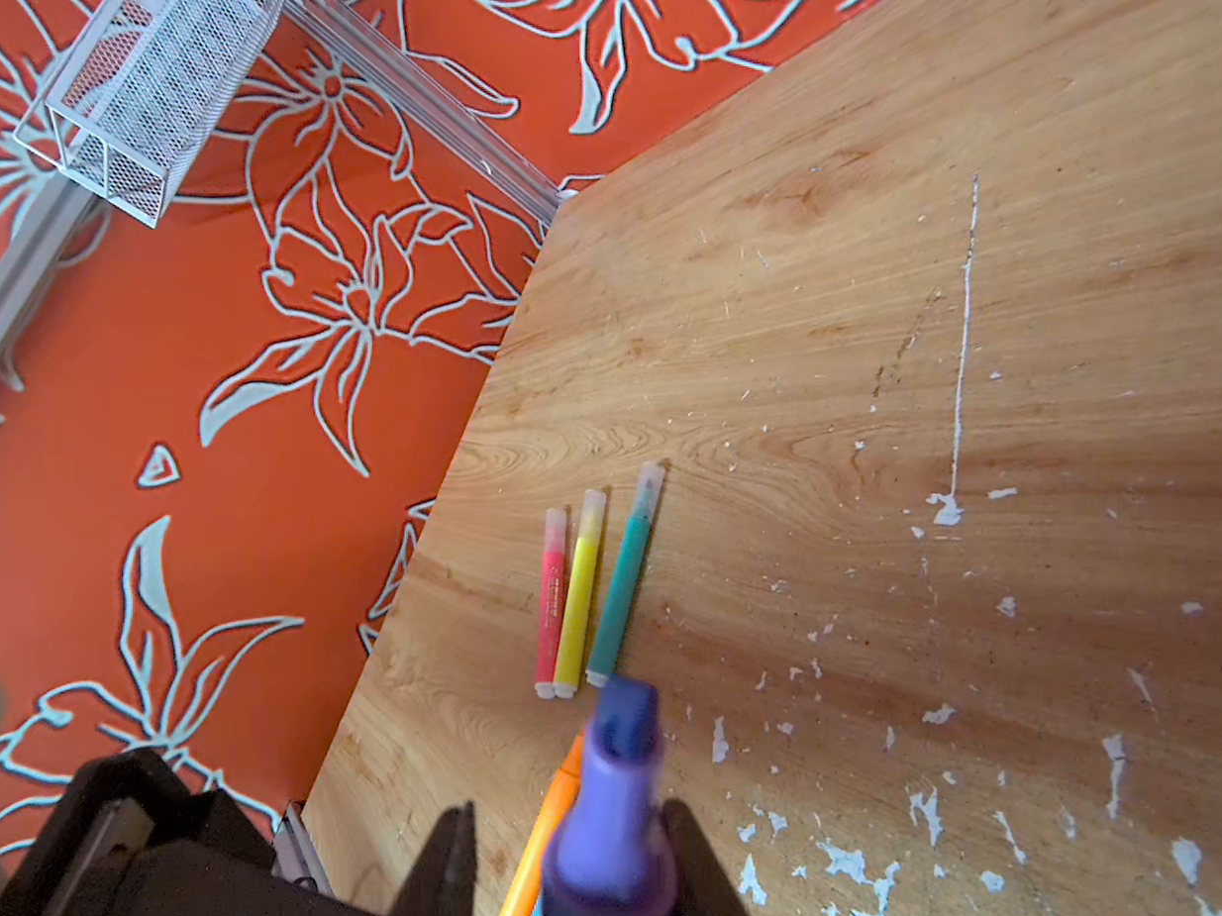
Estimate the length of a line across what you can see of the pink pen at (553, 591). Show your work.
Physical span ≈ 13.5 cm
Opposite edges: (547, 697), (558, 508)
Apparent span = sqrt((558 - 547)^2 + (697 - 508)^2) = 189 px
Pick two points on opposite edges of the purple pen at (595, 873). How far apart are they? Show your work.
Physical span ≈ 1.5 cm
Opposite edges: (543, 870), (676, 880)
Apparent span = sqrt((676 - 543)^2 + (880 - 870)^2) = 133 px
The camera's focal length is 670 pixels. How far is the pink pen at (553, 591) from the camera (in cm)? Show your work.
Depth = focal length * physical span / apparent span = 670 * 13.5 / 189 = 47.9 cm
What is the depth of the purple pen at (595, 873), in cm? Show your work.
Depth = focal length * physical span / apparent span = 670 * 1.5 / 133 = 7.6 cm
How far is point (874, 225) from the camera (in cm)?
38.1
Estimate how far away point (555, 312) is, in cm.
70.5
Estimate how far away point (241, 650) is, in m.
0.687
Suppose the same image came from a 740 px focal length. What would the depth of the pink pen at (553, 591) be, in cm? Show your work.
Depth = focal length * physical span / apparent span = 740 * 13.5 / 189 = 52.9 cm
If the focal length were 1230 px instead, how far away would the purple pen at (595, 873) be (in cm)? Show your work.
Depth = focal length * physical span / apparent span = 1230 * 1.5 / 133 = 13.9 cm
